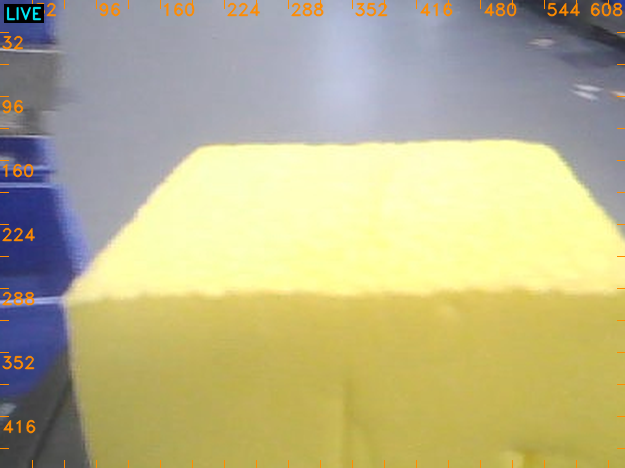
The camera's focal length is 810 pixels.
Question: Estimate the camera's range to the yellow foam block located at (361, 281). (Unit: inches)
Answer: around 2.9 inches

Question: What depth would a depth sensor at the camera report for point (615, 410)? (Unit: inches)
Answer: around 3.1 inches

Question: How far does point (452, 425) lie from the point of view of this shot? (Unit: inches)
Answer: around 3.1 inches

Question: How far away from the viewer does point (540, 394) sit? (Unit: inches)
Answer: around 3.0 inches

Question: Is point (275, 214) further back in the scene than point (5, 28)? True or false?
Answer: false

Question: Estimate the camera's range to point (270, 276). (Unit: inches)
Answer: around 3.0 inches

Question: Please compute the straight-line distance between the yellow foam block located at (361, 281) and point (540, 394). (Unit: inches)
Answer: around 0.8 inches

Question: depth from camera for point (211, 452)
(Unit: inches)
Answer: around 3.2 inches

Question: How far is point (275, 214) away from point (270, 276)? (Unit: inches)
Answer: around 0.5 inches

